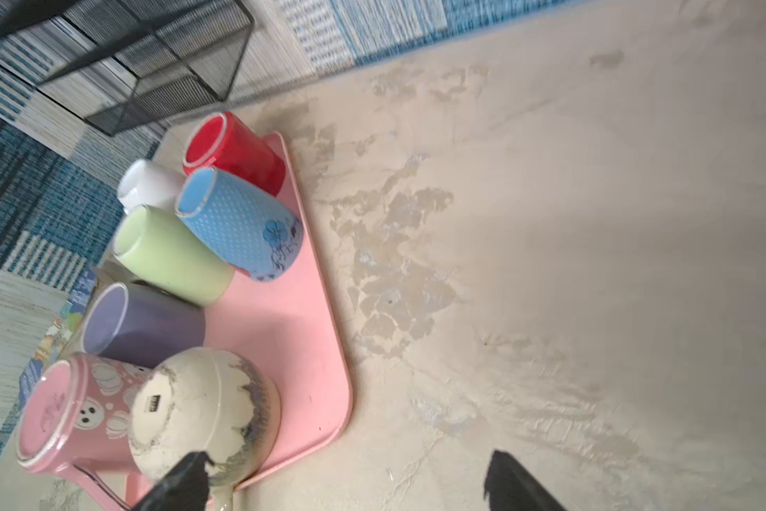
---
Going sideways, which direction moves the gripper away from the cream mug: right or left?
right
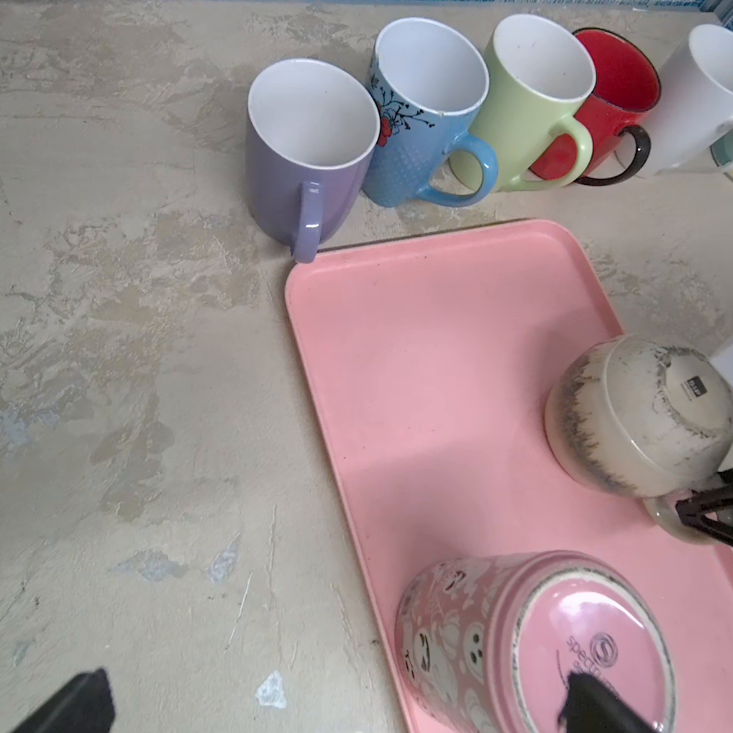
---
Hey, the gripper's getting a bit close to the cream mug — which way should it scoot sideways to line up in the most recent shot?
right
